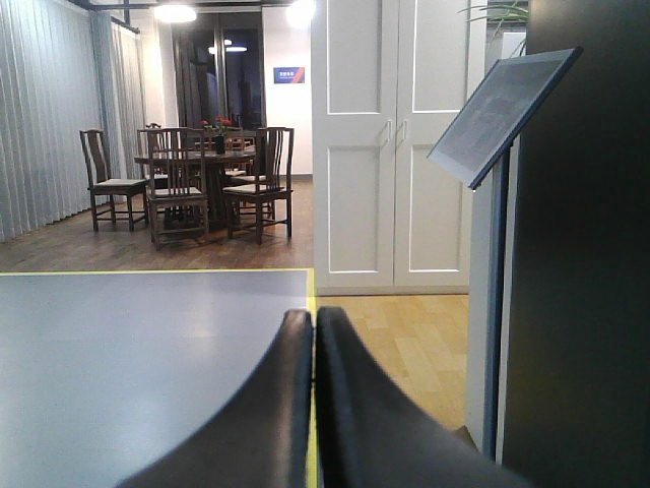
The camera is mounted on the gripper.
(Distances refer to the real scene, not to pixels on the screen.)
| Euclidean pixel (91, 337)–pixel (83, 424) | 0.75 m |
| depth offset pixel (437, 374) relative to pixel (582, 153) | 1.14 m |
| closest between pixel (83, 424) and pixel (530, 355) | pixel (530, 355) |
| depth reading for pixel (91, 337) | 2.35 m |
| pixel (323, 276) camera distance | 2.80 m |
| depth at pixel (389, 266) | 2.77 m |
